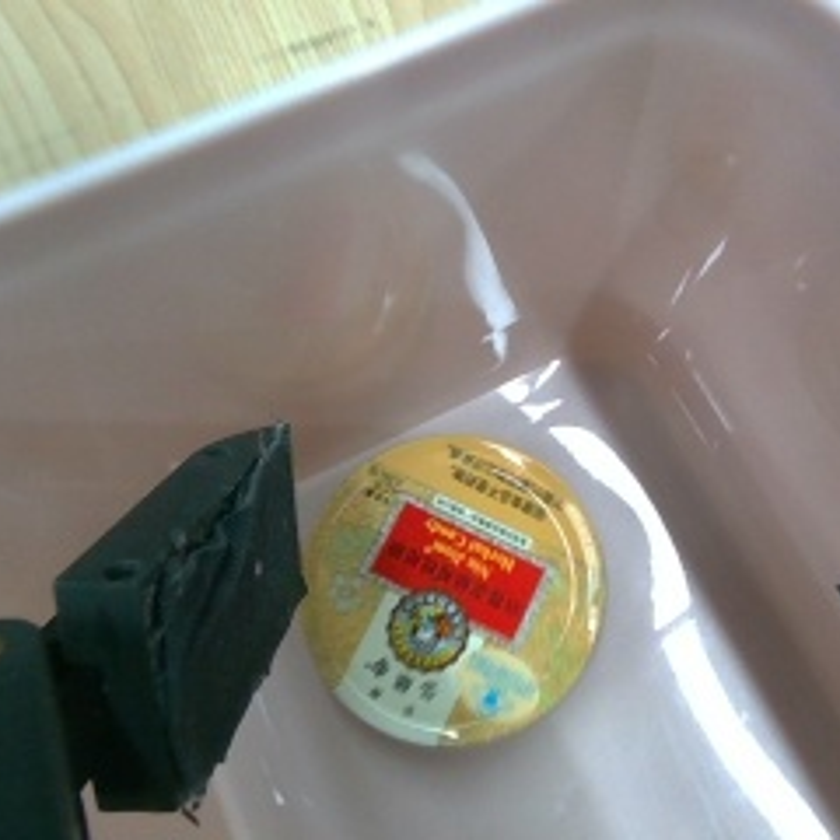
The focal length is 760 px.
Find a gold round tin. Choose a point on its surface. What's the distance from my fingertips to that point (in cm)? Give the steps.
Where the fingertips would meet: pixel (576, 463), depth ~ 11.2 cm
Gold round tin: pixel (453, 589), depth ~ 17.0 cm
Forward = object depth - fingertip depth = 17.0 - 11.2 = 5.8 cm
Right of the fingertips ~ -2.3 cm
Down from the fingertips ~ 3.2 cm
Straight-line distance = sqrt(forward**2 + right**2 + down**2) = sqrt(5.8**2 + (-2.3)**2 + 3.2**2) = 7.0 cm
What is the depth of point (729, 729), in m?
0.185
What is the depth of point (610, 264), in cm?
17.5
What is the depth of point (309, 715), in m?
0.186
